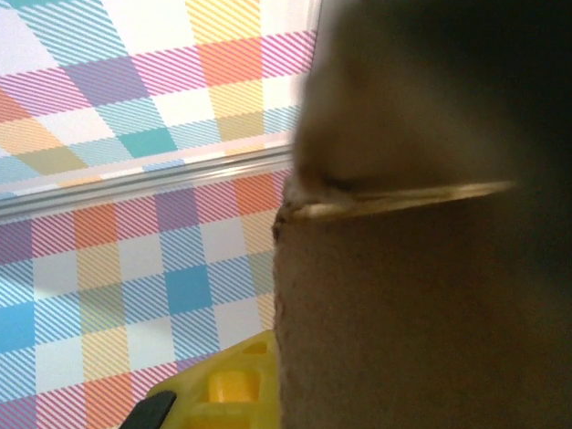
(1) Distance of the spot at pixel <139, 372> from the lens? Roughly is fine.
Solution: Approximately 68 centimetres.
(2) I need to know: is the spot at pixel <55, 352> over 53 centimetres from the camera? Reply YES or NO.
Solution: YES.
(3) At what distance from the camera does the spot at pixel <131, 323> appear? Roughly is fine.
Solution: Approximately 71 centimetres.
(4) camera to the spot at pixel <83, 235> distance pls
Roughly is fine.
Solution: Approximately 75 centimetres.
